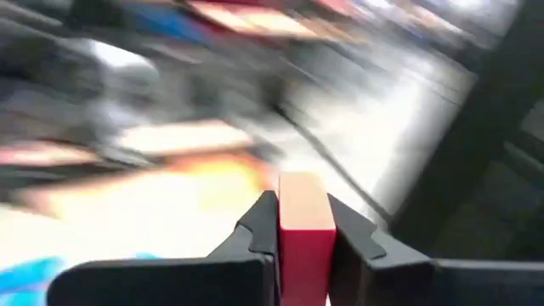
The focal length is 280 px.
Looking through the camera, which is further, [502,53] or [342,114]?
[342,114]

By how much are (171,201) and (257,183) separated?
0.691 ft

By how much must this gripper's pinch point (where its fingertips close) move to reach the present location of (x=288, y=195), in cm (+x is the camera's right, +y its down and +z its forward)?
(-0.6, -0.6, -2.1)

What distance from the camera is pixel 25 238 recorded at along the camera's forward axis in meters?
0.50

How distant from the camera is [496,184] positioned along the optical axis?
0.92 m

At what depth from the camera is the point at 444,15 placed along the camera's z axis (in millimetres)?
2476

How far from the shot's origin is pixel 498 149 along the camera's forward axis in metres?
0.91

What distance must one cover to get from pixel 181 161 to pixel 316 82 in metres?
2.52

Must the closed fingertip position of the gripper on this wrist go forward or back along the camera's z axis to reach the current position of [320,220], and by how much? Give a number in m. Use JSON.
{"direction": "back", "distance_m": 0.032}

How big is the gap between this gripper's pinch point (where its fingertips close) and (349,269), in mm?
45

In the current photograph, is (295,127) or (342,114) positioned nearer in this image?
(295,127)

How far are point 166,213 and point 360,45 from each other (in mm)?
3020

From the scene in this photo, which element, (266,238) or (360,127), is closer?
(266,238)

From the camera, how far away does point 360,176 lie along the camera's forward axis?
2229 millimetres

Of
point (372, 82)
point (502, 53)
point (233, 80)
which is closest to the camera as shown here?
point (502, 53)

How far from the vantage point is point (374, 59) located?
10.021ft

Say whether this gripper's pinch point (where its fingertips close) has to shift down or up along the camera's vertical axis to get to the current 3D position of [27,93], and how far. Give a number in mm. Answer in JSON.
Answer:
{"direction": "up", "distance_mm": 69}

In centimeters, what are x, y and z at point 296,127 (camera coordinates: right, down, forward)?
(23.0, -26.3, 270.9)

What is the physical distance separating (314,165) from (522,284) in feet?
7.32

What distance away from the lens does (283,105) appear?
9.228 feet

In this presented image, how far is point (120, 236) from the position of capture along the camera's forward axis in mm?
528

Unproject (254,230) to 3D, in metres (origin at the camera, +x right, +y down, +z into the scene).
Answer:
(-0.005, 0.020, 0.071)

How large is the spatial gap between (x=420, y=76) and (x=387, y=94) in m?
0.38

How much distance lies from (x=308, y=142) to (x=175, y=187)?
6.397 feet

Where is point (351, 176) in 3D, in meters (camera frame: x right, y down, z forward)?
(0.632, 0.174, 2.207)

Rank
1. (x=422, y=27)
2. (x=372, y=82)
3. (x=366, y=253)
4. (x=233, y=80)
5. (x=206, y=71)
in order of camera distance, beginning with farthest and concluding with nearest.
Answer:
1. (x=372, y=82)
2. (x=422, y=27)
3. (x=233, y=80)
4. (x=206, y=71)
5. (x=366, y=253)

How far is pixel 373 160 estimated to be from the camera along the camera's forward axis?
246.5 centimetres
